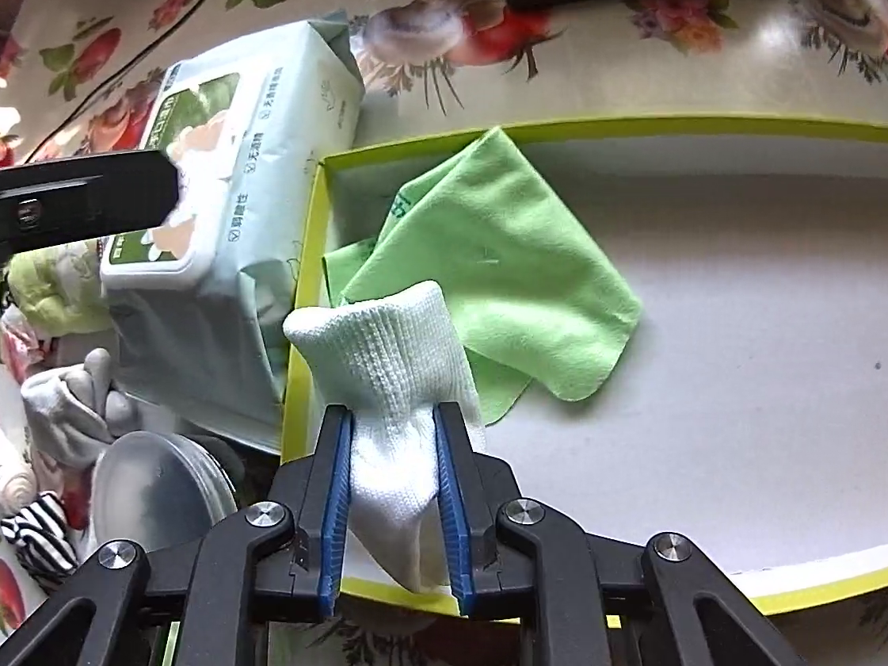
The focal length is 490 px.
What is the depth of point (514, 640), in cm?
13.9
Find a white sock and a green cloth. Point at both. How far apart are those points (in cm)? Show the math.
White sock: at (390, 357), depth ~ 10.9 cm
Green cloth: at (539, 303), depth ~ 15.5 cm
Difference across the image ~ 5.1 cm
Depth difference = 15.5 - 10.9 = 4.6 cm
Distance = sqrt(difference across the image**2 + depth difference**2) = sqrt(5.1**2 + 4.6**2) = 6.9 cm
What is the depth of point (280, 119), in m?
0.163
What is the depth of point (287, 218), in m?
0.163
